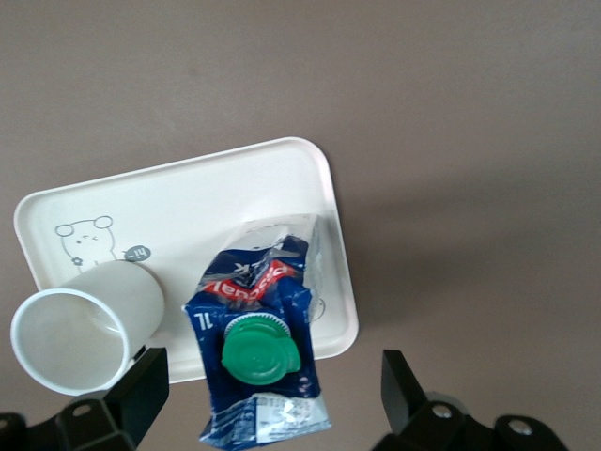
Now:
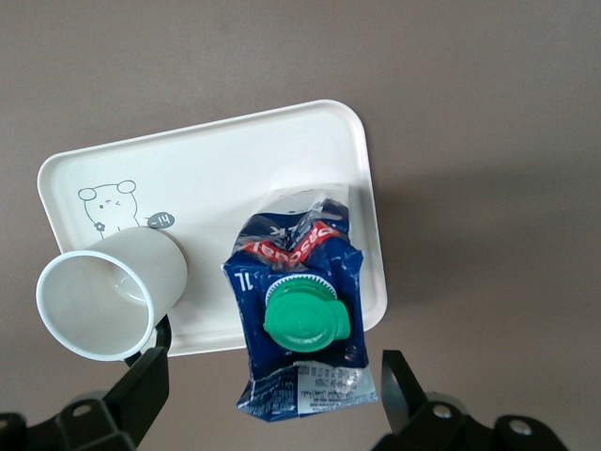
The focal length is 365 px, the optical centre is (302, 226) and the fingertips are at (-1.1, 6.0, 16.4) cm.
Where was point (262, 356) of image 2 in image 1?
[222, 390]
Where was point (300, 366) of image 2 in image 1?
[259, 398]
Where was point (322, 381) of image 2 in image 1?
[279, 412]
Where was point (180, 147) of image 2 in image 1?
[154, 183]
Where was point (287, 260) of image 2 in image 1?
[247, 298]
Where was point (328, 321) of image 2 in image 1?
[280, 356]
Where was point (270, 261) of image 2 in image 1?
[230, 300]
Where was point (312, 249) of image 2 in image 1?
[267, 288]
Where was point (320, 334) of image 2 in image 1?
[274, 368]
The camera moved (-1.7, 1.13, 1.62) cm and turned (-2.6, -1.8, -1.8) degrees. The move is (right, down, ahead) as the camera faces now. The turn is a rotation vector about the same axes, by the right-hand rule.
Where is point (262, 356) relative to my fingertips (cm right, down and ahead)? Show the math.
Same point in image 1: (222, 390)
Lens distortion: small
With the camera's turn undone = (222, 390) rotated by (2.6, 1.8, 1.8) degrees = (231, 367)
Shift in x = 231 - 262 = -31 px
Pixels from centre = 231 - 302 = -71 px
Depth = (focal length * move right - pixels from centre * move ahead) / shift = (365 * (-1.7) - (-71) * 1.62) / (-31) = (-620.5 - (-115.02)) / (-31) = -505.48 / (-31) = 16.3 cm
Right of the camera = (x - centre x) * depth / focal length = (262 - 302) * 16.3 / 365 = -1.8 cm
Down from the camera = (y - centre y) * depth / focal length = (356 - 226) * 16.3 / 365 = 5.8 cm
From the fingertips = (right, down, depth) - fingertips = (-1.8, 5.8, 16.3) - (-1.1, 6.0, 16.4) = (-0.7, -0.2, -0.1) cm
Between the fingers? yes
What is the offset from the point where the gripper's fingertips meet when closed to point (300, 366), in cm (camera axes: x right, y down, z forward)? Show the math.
Same point in image 1: (259, 398)
Lens distortion: small
With the camera's turn undone = (259, 398) rotated by (2.6, 1.8, 1.8) degrees = (266, 376)
Shift in x = 266 - 300 = -34 px
Pixels from centre = 266 - 302 = -36 px
Depth = (focal length * move right - pixels from centre * move ahead) / shift = (365 * (-1.7) - (-36) * 1.62) / (-34) = (-620.5 - (-58.32)) / (-34) = -562.18 / (-34) = 16.5 cm
Right of the camera = (x - centre x) * depth / focal length = (300 - 302) * 16.5 / 365 = -0.1 cm
Down from the camera = (y - centre y) * depth / focal length = (366 - 226) * 16.5 / 365 = 6.3 cm
From the fingertips = (right, down, depth) - fingertips = (-0.1, 6.3, 16.5) - (-1.1, 6.0, 16.4) = (1.0, 0.3, 0.1) cm
Between the fingers? yes
